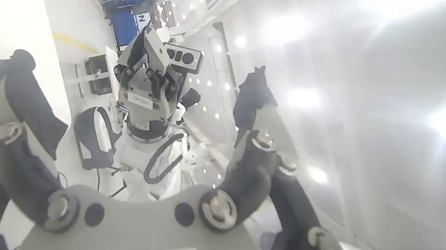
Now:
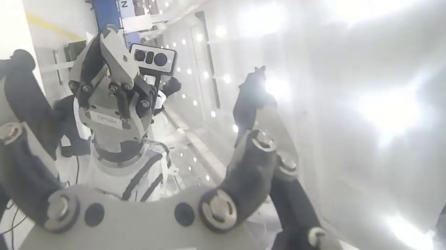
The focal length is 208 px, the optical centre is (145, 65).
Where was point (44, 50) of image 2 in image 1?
[67, 65]
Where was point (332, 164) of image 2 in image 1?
[375, 184]
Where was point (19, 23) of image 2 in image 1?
[46, 39]
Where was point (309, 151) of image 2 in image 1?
[347, 169]
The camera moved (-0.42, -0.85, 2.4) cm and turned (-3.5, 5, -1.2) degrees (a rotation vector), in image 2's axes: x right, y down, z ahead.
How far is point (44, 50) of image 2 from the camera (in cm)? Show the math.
Match in image 1: (67, 65)
Lens distortion: small
Corrected for the turn = (67, 65) rotated by (3.5, -5, 1.2) degrees = (45, 50)
Parallax in x = 45 - 44 = 1 px, too small to triangulate
Depth by eye ≈ 238.7 cm
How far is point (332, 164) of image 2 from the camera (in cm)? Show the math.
Match in image 1: (375, 184)
Lens distortion: small
Corrected for the turn = (375, 184) rotated by (3.5, -5, 1.2) degrees = (330, 163)
Parallax in x = 330 - 332 = -2 px, too small to triangulate
Depth by eye ≈ 303.5 cm
